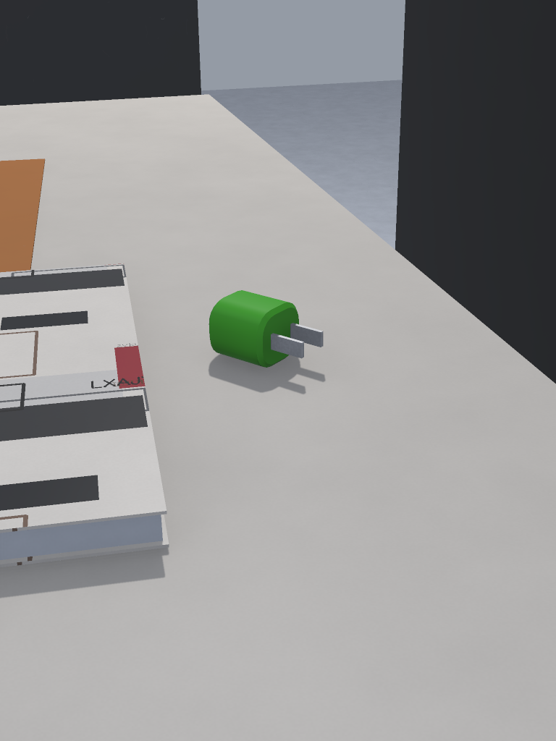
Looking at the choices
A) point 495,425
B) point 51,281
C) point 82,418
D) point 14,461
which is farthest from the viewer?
point 51,281

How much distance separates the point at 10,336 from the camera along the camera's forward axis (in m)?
0.386

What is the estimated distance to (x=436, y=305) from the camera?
0.447m

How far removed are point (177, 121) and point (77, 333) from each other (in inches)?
19.15

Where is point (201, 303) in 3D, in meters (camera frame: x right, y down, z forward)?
(-0.035, -0.030, 0.452)

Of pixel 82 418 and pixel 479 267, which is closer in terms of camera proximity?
pixel 82 418

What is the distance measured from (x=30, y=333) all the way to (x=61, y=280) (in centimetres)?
6.1

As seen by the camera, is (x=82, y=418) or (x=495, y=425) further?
(x=495, y=425)

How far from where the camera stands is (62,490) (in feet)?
0.930

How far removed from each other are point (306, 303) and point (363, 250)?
0.270 ft

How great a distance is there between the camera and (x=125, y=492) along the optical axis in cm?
28.2

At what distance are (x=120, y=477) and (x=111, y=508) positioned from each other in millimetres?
16

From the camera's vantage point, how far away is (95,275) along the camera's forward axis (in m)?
0.449

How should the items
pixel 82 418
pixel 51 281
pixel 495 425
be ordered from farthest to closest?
1. pixel 51 281
2. pixel 495 425
3. pixel 82 418

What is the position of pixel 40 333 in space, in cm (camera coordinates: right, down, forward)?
(-9.2, -1.4, 38.8)

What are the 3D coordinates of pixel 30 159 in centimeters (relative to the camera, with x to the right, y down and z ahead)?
(-17.5, -14.9, 70.8)

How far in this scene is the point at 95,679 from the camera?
233 millimetres

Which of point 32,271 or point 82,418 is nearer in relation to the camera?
point 82,418

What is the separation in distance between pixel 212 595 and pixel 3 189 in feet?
1.440

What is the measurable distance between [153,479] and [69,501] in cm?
2.5

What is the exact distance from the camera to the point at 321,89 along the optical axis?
500.2 centimetres

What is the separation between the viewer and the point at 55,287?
0.435 m

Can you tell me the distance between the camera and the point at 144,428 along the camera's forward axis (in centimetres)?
31.7
